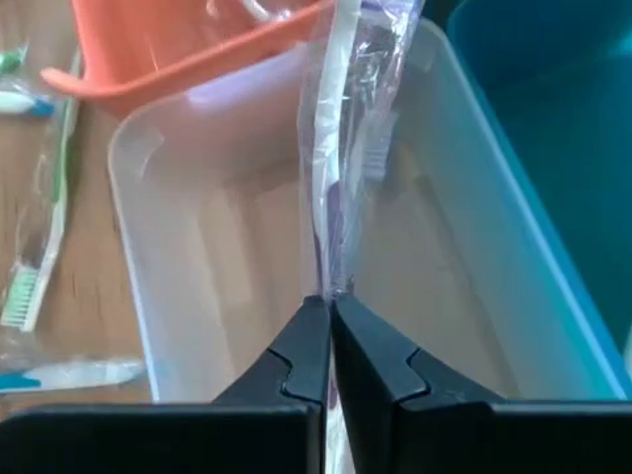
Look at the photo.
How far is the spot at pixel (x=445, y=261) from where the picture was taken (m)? It's about 0.192 m away.
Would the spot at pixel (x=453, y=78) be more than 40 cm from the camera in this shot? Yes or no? No
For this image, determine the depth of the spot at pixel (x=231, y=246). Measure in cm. 20.7 cm, roughly.
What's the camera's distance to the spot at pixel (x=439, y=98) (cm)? The camera is 15.8 cm from the spot at pixel (x=439, y=98).
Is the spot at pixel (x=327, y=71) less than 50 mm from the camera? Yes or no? No
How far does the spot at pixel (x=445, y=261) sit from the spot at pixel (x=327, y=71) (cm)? Just about 11.9 cm.
